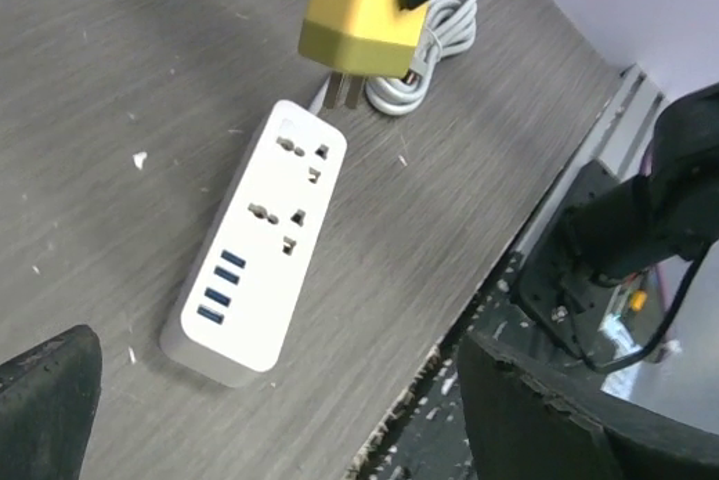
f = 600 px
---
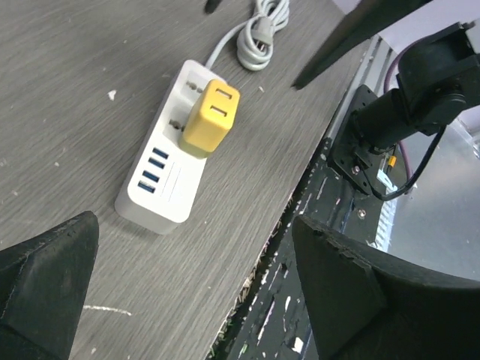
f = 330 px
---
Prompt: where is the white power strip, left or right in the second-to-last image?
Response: Left.

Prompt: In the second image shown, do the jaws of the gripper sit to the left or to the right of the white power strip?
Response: Right.

